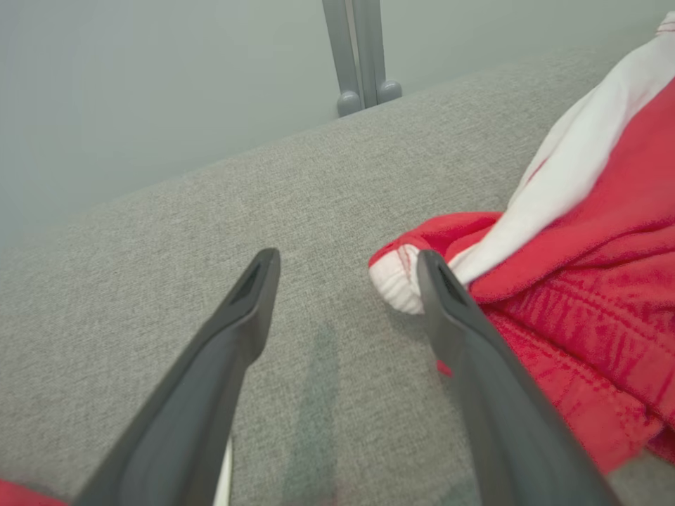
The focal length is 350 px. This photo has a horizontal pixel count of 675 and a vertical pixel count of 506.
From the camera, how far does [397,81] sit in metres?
0.551

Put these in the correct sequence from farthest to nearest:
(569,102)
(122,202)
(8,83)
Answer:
(8,83) → (122,202) → (569,102)

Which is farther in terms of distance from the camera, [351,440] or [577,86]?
[577,86]

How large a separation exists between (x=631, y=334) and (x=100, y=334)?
8.14 inches

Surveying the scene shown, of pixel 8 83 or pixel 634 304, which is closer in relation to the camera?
pixel 634 304

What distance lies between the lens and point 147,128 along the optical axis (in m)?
0.490

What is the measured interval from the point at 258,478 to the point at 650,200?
0.159 metres

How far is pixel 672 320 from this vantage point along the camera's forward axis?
0.083 metres

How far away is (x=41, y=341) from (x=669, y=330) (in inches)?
9.86

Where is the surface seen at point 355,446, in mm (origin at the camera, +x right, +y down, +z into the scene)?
(6, 64, 115)

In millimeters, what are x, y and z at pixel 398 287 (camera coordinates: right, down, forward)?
(20, 11, 115)

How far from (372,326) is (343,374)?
2.2cm

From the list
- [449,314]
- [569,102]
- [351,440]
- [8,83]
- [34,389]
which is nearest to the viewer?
[449,314]

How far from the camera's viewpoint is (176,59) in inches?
17.29

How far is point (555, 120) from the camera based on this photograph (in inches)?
7.88

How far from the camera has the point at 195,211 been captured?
0.712 feet

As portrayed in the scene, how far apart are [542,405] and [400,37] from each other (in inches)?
22.41

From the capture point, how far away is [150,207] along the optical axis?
23.4 centimetres

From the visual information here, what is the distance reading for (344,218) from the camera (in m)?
0.182

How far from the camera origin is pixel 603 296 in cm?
9.2

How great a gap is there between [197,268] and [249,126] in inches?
16.48

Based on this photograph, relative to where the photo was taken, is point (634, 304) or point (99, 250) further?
point (99, 250)

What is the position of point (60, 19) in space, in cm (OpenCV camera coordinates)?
(-32.1, -27.1, 37.1)
